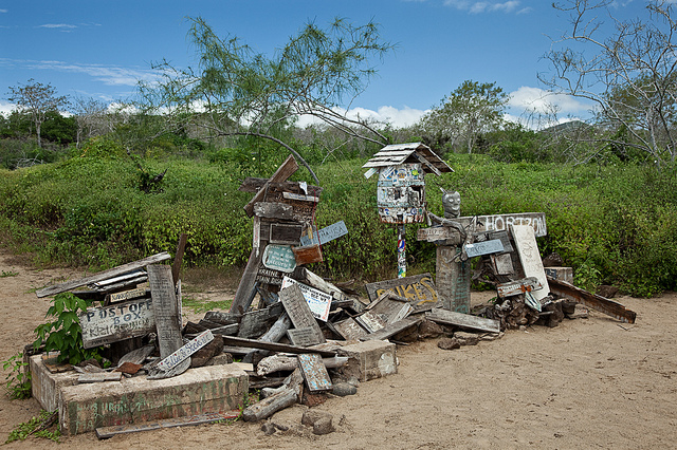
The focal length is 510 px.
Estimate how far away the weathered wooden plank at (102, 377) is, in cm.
416.4
